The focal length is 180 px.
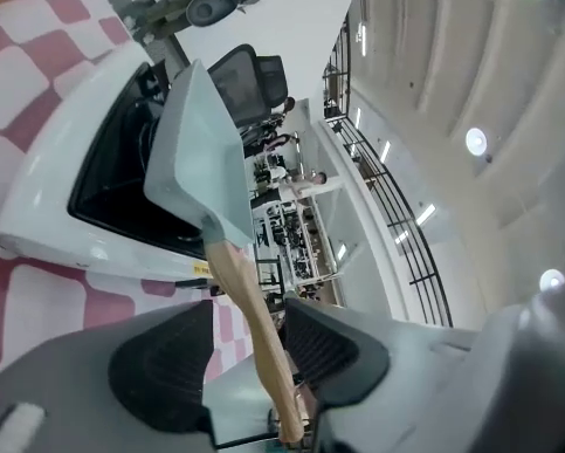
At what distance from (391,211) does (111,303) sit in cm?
493.5

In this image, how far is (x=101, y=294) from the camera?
0.421 feet

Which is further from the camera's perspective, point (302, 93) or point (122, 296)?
point (302, 93)

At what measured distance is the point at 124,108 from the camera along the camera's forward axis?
11.0 centimetres

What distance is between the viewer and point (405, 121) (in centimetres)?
476.3

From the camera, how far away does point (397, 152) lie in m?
5.580

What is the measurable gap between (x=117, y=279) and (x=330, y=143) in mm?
5388

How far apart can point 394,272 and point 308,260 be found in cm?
179.8

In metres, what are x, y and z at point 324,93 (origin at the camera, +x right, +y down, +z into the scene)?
(1.387, -3.954, 4.520)

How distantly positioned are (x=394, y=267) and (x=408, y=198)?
4.124 m

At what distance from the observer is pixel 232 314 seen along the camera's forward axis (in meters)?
0.432

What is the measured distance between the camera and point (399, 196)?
415.5 cm

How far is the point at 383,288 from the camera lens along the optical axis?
3221 millimetres

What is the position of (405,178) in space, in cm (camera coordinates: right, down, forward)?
(441.1, -163.4, 568.0)

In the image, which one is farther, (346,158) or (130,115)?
(346,158)

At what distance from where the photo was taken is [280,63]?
0.817 metres

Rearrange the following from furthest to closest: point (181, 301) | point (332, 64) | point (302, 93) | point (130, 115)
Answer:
point (332, 64) > point (302, 93) > point (181, 301) > point (130, 115)

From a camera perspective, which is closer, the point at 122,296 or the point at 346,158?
the point at 122,296

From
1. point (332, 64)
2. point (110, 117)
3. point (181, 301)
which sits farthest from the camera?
point (332, 64)

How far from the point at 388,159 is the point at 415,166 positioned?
1.568m

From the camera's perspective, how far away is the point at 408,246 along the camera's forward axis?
3538 mm

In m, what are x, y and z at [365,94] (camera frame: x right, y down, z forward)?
(3.393, -5.016, 5.661)

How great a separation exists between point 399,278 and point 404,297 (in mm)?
369
